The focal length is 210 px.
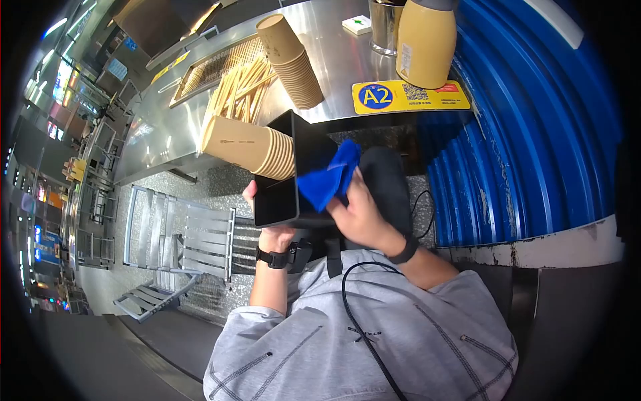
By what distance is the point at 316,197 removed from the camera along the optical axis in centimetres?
26.1

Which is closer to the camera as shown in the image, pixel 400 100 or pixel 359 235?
pixel 359 235

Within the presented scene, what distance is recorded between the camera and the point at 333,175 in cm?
25.6

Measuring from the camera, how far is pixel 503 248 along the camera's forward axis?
0.287m

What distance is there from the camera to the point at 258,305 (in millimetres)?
367

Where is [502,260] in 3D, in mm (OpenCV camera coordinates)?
(405, 152, 288)

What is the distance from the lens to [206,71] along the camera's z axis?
711 mm

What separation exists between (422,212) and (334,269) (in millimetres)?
756

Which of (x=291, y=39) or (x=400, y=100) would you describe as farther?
(x=400, y=100)

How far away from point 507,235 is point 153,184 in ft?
8.325

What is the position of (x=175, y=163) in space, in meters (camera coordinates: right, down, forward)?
(-0.651, -0.123, 0.776)

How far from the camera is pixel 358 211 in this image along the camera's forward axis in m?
0.278

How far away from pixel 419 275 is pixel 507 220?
239mm

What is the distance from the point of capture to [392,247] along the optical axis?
294 millimetres

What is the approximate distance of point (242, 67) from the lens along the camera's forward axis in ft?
1.768

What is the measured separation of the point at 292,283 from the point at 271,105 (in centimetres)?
76.7

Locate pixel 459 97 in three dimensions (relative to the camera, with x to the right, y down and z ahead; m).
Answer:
(0.360, -0.237, 0.388)

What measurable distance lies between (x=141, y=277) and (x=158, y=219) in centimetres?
135.4

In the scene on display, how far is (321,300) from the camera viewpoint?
36.1 centimetres

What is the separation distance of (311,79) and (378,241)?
351 mm

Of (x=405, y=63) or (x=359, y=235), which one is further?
(x=405, y=63)
